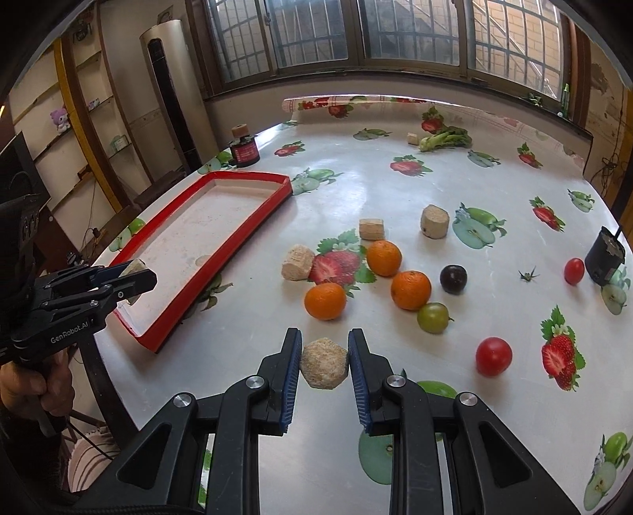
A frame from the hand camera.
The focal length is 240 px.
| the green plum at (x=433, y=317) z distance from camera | 18.2 cm |
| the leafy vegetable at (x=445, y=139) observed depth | 41.6 cm |
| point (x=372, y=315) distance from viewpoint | 21.2 cm |
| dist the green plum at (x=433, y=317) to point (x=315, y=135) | 53.0 cm |
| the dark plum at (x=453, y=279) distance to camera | 20.2 cm |
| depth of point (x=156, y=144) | 157.2 cm |
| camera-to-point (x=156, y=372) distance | 19.4 cm |
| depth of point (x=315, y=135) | 53.8 cm |
